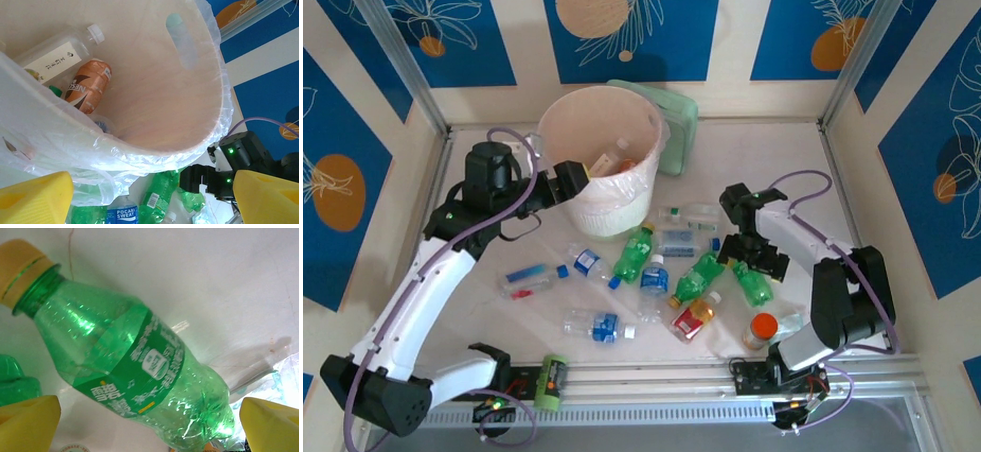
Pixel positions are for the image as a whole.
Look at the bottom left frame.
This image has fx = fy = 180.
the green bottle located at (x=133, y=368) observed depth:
0.08 metres
